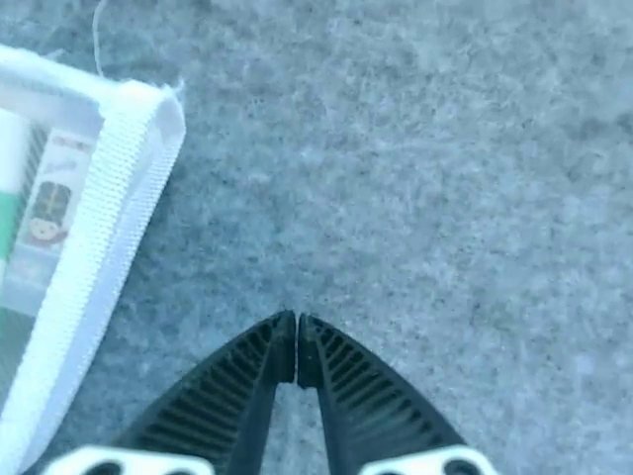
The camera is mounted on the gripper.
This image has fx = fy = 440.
camera-nearest of the surface at x=465, y=65 and the surface at x=282, y=406	surface at x=282, y=406
the surface at x=241, y=261 camera depth (cm)	14
the surface at x=282, y=406 → the surface at x=134, y=274 length (cm)	6
the surface at x=445, y=15 distance to camera (cm)	15
the surface at x=312, y=458 depth value (cm)	13
distance the surface at x=488, y=17 to the surface at x=312, y=458 (cm)	15
the surface at x=134, y=274 distance from viewpoint (cm)	14
camera range to the surface at x=488, y=17 (cm)	15
